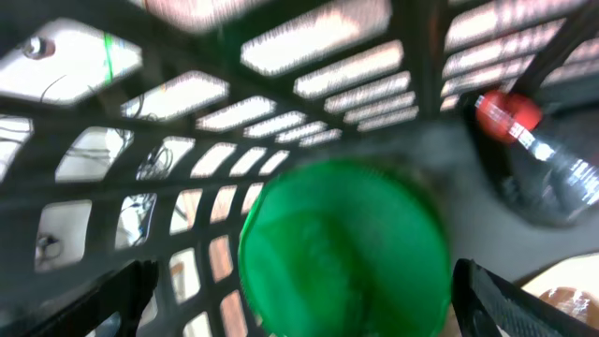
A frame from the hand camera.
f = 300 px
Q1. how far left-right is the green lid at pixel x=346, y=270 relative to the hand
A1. right 1.4 cm

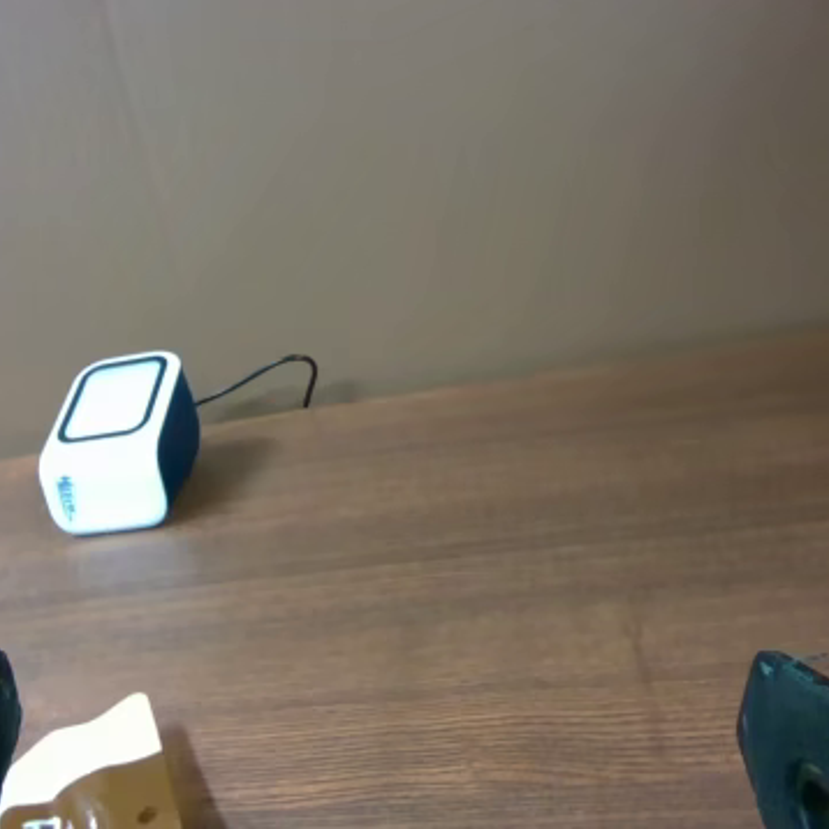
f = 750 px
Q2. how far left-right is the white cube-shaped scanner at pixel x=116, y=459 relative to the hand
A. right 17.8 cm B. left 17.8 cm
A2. B

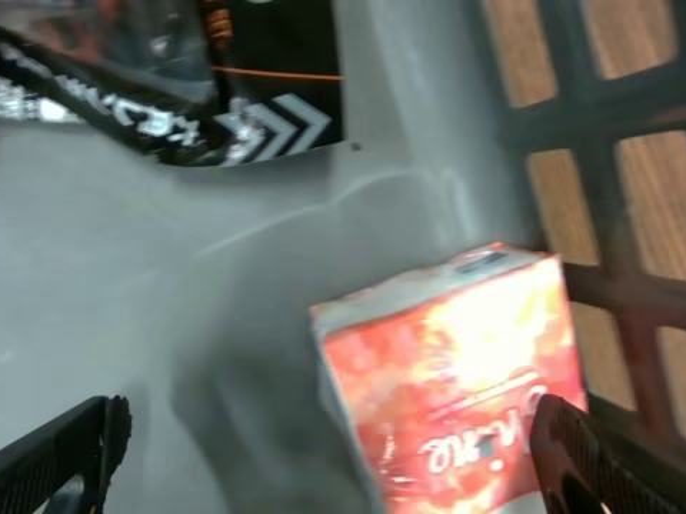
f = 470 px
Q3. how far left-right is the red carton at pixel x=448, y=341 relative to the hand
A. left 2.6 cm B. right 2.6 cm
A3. B

